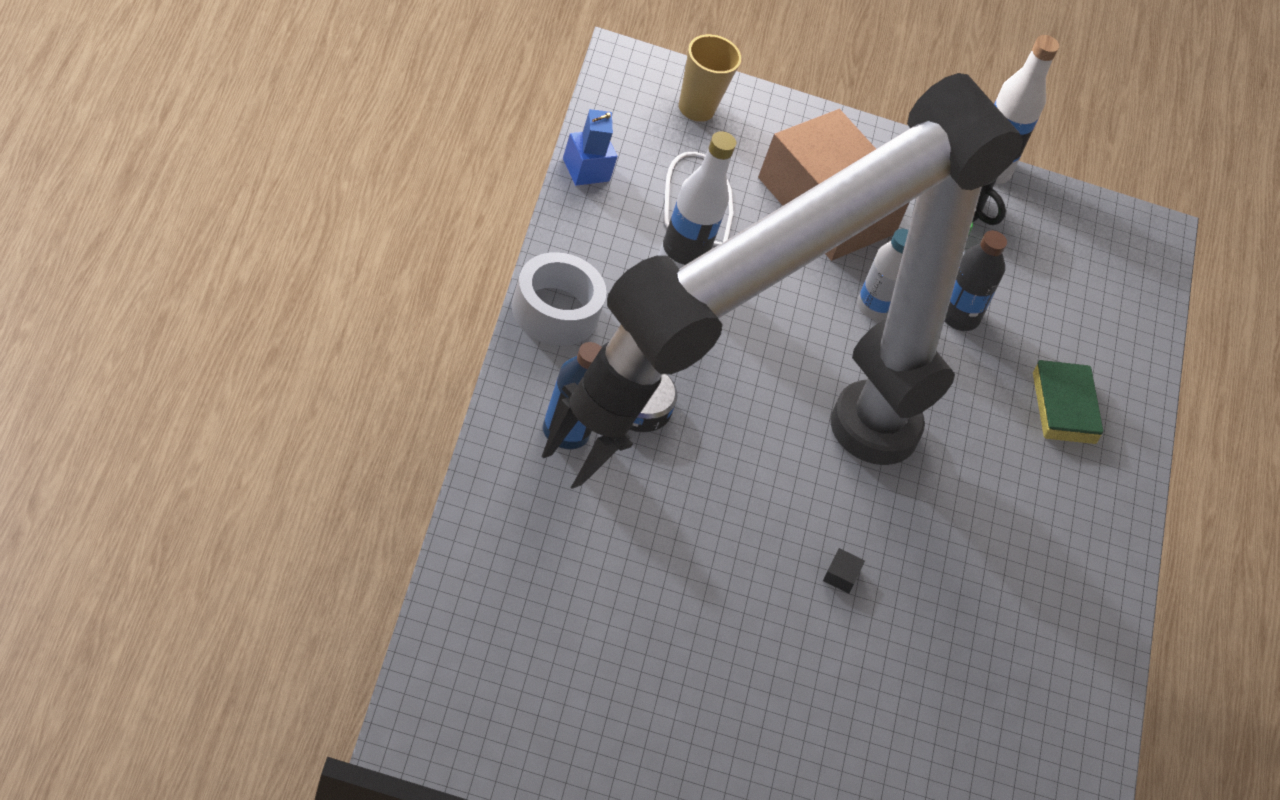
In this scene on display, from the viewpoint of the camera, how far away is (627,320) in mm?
2949

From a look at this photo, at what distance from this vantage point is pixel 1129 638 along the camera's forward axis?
11.054 feet

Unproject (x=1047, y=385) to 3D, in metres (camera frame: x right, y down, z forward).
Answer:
(0.504, -0.018, 3.561)

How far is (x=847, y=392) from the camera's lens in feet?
11.371

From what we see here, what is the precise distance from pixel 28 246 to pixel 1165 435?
5.556 feet

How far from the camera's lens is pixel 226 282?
425.4cm

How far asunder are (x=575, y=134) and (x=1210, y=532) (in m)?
1.329

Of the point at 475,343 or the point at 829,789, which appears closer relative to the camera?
the point at 829,789

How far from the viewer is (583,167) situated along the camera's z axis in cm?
360.5

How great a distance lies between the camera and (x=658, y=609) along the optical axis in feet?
10.638

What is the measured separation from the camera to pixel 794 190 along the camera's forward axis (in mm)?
3658

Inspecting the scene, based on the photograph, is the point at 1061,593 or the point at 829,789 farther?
the point at 1061,593

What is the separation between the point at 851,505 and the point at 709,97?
0.623 meters

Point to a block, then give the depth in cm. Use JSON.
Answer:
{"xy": [843, 570], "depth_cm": 331.1}

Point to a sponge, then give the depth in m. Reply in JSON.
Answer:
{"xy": [1067, 402], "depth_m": 3.550}

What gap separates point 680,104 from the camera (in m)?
3.752

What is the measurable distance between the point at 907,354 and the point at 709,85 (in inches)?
22.03

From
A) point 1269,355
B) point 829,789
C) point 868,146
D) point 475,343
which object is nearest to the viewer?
point 829,789

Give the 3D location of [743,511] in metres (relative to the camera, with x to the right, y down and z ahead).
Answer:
(0.121, 0.130, 3.359)
